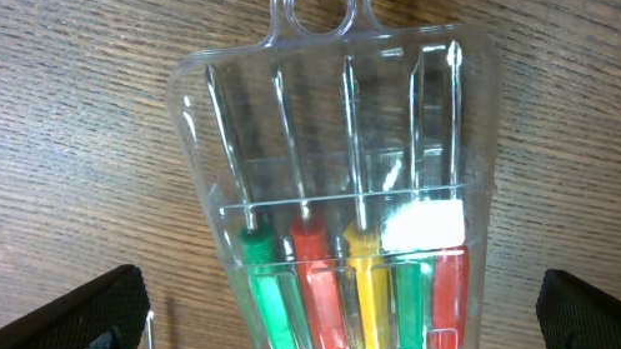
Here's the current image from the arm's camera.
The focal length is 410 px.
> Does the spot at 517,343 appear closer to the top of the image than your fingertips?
no
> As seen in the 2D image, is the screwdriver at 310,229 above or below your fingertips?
above
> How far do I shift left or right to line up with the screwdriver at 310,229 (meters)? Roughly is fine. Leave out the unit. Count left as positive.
0.01
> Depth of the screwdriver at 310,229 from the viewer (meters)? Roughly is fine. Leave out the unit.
0.12
